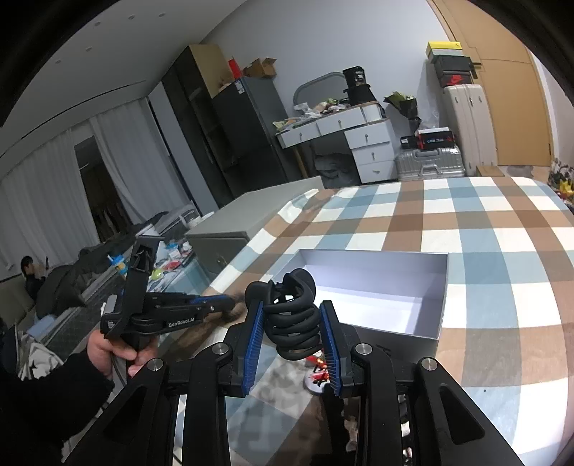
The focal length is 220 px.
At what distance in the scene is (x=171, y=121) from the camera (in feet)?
7.58

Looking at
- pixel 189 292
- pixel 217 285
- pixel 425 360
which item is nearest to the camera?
pixel 425 360

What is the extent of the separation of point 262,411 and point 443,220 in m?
0.38

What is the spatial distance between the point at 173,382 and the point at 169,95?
3.33 meters

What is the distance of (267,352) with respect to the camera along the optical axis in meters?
0.24

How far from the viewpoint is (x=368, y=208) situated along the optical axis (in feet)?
1.52

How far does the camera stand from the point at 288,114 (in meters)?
2.07

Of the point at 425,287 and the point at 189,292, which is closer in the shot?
the point at 425,287

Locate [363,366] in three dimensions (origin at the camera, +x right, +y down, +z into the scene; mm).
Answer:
(25, 41, 67)

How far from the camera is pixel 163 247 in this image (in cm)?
110.0

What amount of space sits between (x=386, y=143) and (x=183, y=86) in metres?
2.42

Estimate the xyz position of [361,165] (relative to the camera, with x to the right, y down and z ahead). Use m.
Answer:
(0.551, -0.672, 1.637)

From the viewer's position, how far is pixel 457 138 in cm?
111.5

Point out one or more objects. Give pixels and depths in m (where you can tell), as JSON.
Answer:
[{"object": "person", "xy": [29, 276]}, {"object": "open white box", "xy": [373, 265], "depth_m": 0.227}]

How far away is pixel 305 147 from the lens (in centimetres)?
207.0

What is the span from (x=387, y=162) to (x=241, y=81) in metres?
1.50

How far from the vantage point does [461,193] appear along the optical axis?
14.15 inches

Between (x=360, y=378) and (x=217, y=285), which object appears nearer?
(x=360, y=378)
